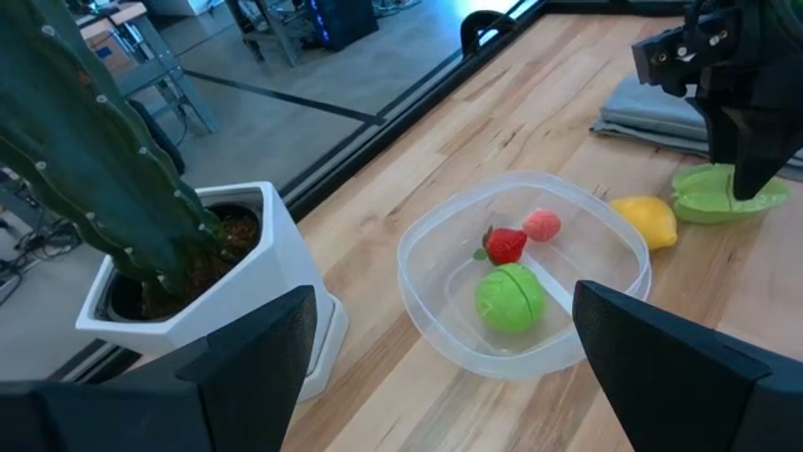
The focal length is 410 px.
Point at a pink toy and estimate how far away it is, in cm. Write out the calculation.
Location: (542, 224)
Opposite edges: (531, 214), (553, 236)
Span in pixels = sqrt((553 - 531)^2 + (236 - 214)^2) = 31 px
Actual span ≈ 2.7 cm
Depth = focal length * actual span / span in pixels = 410 * 2.7 / 31 = 35.7 cm
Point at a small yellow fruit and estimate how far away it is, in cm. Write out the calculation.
Location: (645, 211)
Opposite edges: (632, 197), (673, 243)
Span in pixels = sqrt((673 - 632)^2 + (243 - 197)^2) = 62 px
Actual span ≈ 4.7 cm
Depth = focal length * actual span / span in pixels = 410 * 4.7 / 62 = 31.1 cm
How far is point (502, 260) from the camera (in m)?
0.34
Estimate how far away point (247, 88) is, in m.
3.55
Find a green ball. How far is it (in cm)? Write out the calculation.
Location: (508, 294)
Opposite edges: (484, 321), (536, 278)
Span in pixels = sqrt((536 - 484)^2 + (321 - 278)^2) = 67 px
Actual span ≈ 5.0 cm
Depth = focal length * actual span / span in pixels = 410 * 5.0 / 67 = 30.6 cm
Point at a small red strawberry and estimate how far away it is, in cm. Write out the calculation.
Location: (503, 240)
Opposite edges: (483, 239), (523, 252)
Span in pixels = sqrt((523 - 483)^2 + (252 - 239)^2) = 42 px
Actual span ≈ 3.5 cm
Depth = focal length * actual span / span in pixels = 410 * 3.5 / 42 = 34.2 cm
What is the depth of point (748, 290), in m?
0.29
